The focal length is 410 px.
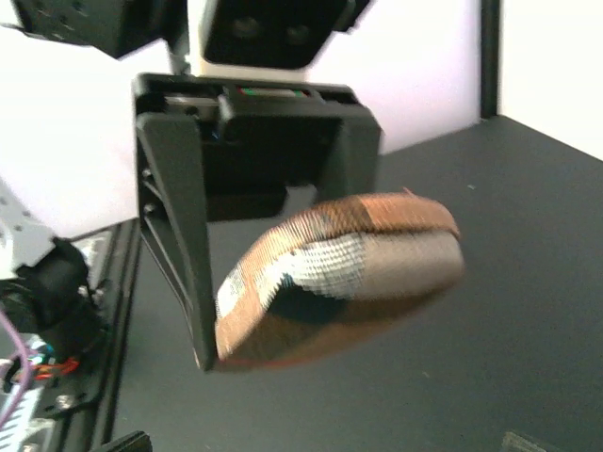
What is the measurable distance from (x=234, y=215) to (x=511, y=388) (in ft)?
0.97

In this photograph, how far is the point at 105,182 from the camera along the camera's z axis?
2.414 ft

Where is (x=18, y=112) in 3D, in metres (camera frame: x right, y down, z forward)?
(-0.439, -0.177, 0.649)

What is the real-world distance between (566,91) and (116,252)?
769 millimetres

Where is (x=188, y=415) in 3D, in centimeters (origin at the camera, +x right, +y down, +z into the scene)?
(-11.0, 18.6, 40.3)

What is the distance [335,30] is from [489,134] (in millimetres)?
671

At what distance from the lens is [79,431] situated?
421 mm

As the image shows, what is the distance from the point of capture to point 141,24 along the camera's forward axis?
0.21 meters

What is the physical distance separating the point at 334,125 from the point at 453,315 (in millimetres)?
317

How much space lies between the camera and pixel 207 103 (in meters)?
0.16

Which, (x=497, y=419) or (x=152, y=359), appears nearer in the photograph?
(x=497, y=419)

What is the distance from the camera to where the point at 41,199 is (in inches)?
28.47

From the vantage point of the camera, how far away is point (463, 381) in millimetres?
360

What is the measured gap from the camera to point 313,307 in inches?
3.91

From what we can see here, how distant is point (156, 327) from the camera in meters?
0.52

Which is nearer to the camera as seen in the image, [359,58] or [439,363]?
[439,363]

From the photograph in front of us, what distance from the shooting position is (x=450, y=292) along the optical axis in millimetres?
447

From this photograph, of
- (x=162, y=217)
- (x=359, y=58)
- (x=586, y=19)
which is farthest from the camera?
(x=359, y=58)

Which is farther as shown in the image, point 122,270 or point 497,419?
point 122,270

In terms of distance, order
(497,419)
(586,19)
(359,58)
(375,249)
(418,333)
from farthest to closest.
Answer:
(359,58) > (586,19) > (418,333) > (497,419) > (375,249)

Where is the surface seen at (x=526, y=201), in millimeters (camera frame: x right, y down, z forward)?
(308, -34, 544)

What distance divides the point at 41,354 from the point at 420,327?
44.3 centimetres

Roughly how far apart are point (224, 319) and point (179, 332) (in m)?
0.40
